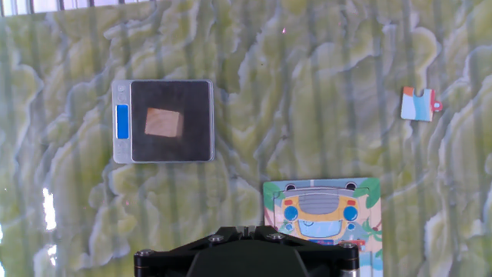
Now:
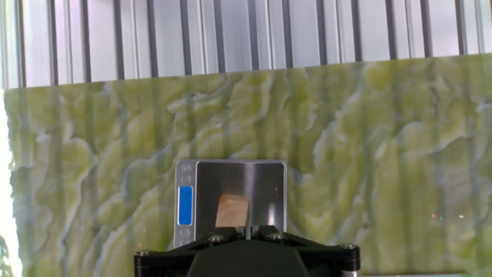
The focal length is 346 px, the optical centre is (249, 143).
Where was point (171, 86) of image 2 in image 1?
[106, 14]
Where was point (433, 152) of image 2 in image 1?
[344, 70]
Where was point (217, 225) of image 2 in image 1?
[146, 133]
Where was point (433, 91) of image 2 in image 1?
[343, 13]
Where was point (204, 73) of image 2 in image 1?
[136, 1]
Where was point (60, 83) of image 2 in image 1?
[6, 15]
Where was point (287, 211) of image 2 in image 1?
[214, 125]
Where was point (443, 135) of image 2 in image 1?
[353, 54]
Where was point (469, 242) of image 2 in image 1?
[376, 150]
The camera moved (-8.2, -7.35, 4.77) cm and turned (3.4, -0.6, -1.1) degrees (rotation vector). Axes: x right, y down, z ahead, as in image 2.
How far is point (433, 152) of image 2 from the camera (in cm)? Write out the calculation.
Match in image 1: (344, 70)
Lens distortion: small
Without the rotation = (344, 70) rotated by (-3.4, 0.6, 1.1) degrees = (348, 93)
Parallax in x = 348 - 433 = -85 px
Pixels from centre = 348 - 249 = 99 px
Depth = (focal length * move right - pixels from centre * move ahead) / parallax = (346 * (-8.2) - 99 * 4.77) / (-85) = (-2837.2 - 472.23) / (-85) = -3309.43 / (-85) = 38.9 cm
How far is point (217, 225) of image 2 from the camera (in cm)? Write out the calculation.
Match in image 1: (146, 133)
Lens distortion: small
Without the rotation = (146, 133) rotated by (-3.4, 0.6, 1.1) degrees = (150, 152)
Parallax in y = 152 - 225 = -73 px
Pixels from centre = 152 - 143 = 9 px
Depth = (focal length * move down - pixels from centre * move ahead) / parallax = (346 * (-7.35) - 9 * 4.77) / (-73) = (-2543.1 - 42.93) / (-73) = -2586.03 / (-73) = 35.4 cm
